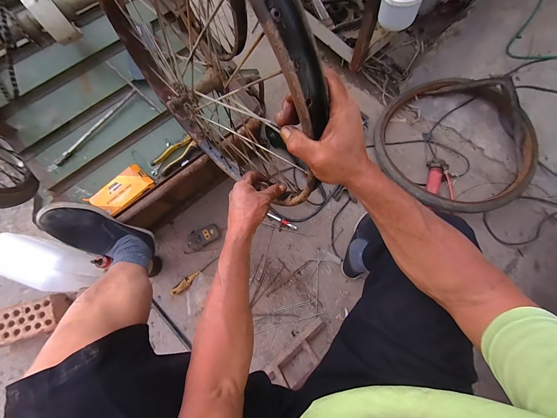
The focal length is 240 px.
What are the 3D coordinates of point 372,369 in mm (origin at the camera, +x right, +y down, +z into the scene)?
(159, 273, 399)

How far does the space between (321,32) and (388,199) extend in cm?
107.8

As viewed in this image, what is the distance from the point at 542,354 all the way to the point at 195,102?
0.52 meters

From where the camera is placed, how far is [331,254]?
0.86 m

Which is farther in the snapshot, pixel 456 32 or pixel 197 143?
pixel 456 32

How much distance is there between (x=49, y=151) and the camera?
644 mm

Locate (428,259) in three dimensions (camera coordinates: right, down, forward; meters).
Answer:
(0.192, 0.065, 0.303)

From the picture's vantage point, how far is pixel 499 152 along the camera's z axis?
94.7 cm

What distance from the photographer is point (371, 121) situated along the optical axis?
3.293 ft

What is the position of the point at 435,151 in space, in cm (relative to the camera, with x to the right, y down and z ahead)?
(63.9, -23.3, 96.0)

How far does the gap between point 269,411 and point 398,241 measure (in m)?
0.35

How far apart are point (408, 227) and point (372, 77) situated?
1.07 metres

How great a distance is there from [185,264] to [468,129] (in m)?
1.26

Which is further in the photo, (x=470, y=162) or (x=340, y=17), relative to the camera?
(x=340, y=17)

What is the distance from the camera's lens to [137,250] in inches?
22.43

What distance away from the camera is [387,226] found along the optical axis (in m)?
0.31

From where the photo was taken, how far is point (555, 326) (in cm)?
23.7

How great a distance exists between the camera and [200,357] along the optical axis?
31.5 cm

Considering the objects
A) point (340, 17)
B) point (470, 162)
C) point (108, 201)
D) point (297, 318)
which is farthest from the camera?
point (340, 17)

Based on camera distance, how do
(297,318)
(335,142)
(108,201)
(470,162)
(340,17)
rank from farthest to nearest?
1. (340,17)
2. (470,162)
3. (297,318)
4. (108,201)
5. (335,142)

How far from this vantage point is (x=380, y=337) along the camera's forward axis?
40.0 centimetres

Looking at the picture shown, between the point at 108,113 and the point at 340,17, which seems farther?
the point at 340,17

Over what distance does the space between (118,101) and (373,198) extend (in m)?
0.74
